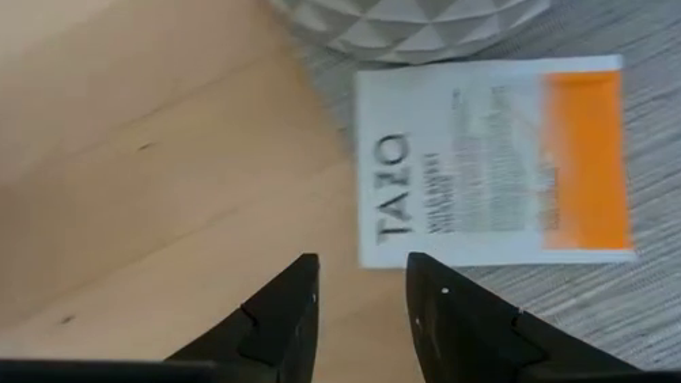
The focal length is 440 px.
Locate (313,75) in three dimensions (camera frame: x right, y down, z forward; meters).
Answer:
(-0.009, -0.039, 0.149)

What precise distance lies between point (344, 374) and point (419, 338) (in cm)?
5.0

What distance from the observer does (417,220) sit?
0.450 ft

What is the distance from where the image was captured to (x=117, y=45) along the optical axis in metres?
0.154

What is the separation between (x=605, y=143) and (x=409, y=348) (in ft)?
0.288

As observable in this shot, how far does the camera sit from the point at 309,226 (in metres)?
0.141

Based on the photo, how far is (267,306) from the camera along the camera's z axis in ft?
0.242

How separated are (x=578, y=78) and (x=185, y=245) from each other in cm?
13.7

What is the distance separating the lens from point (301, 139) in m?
0.145

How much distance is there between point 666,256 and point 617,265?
0.56 inches

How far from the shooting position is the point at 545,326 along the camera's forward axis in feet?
0.236

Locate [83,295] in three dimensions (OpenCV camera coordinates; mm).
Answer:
(-87, 35, 141)

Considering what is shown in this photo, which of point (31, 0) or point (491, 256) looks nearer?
point (491, 256)

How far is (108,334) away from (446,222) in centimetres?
11.6

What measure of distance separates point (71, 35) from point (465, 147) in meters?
0.146

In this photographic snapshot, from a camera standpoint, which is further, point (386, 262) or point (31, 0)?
point (31, 0)

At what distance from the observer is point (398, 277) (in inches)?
5.47

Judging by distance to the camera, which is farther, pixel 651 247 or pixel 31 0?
pixel 31 0

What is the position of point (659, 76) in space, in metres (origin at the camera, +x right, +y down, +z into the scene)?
(0.099, -0.036, 0.144)

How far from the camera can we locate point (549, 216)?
0.455ft

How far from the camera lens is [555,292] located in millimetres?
136
